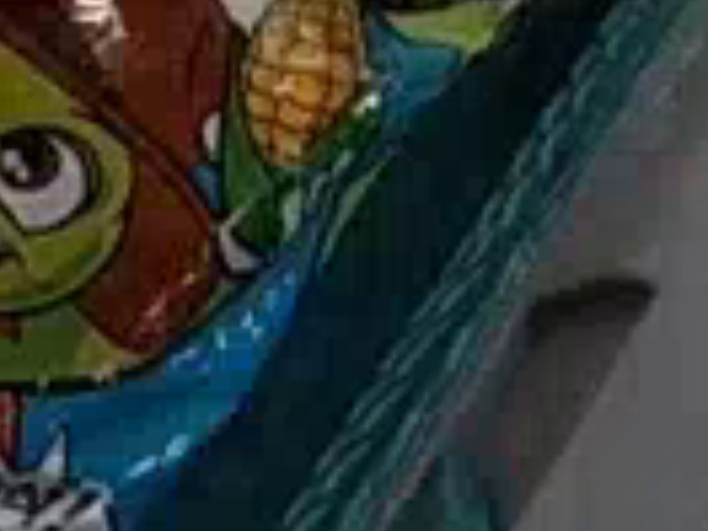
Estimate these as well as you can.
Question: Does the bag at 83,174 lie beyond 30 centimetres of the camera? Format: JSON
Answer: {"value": false}

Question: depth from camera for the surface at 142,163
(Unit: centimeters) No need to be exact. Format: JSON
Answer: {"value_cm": 18}

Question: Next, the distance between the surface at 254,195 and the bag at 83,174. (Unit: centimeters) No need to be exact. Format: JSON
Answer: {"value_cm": 3}

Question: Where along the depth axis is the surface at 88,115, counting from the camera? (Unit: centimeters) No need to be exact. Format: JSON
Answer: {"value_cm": 18}

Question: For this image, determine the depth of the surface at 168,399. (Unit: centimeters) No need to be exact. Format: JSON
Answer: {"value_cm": 20}

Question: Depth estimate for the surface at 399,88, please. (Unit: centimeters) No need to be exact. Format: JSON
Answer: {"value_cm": 19}

